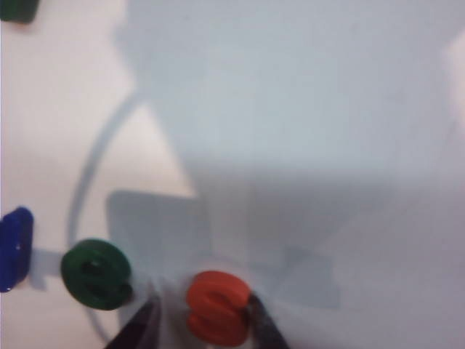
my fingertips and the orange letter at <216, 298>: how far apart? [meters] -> 0.004
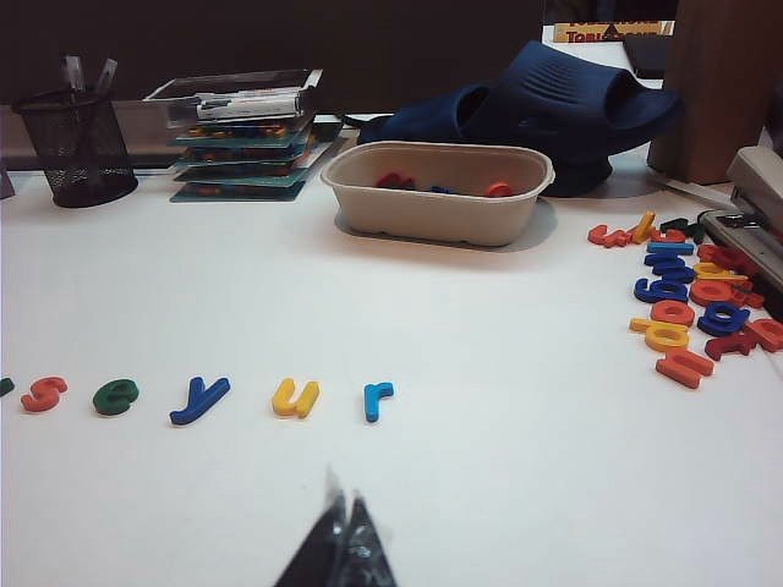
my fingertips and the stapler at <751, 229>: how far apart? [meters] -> 0.430
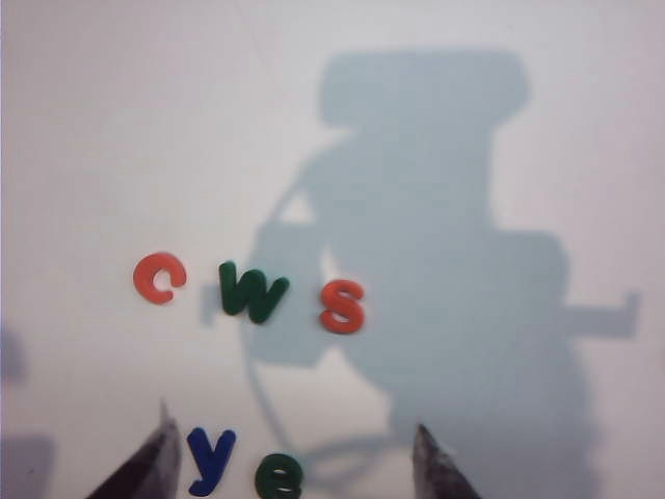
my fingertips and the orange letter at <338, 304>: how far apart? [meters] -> 0.115
